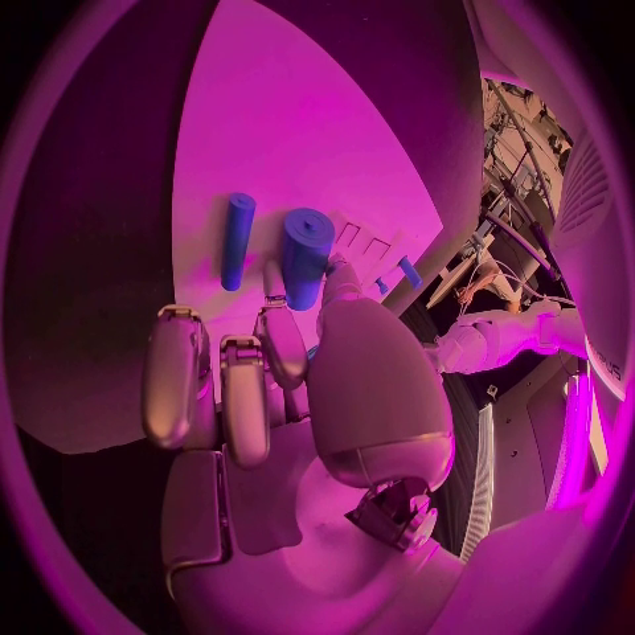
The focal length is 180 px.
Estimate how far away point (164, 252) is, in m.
0.080
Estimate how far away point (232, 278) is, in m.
0.101
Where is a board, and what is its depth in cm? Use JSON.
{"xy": [265, 119], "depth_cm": 6.3}
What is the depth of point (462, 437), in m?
1.391
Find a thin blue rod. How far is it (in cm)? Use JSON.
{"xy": [236, 241], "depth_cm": 8.6}
